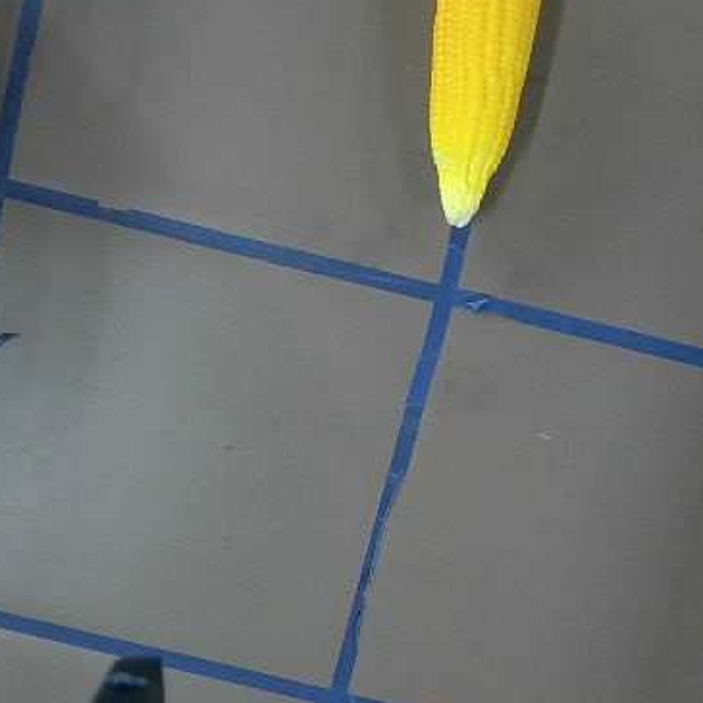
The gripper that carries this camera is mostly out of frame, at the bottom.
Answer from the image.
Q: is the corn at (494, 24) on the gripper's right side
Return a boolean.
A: true
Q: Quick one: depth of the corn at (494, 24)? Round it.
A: Depth: 0.41 metres.
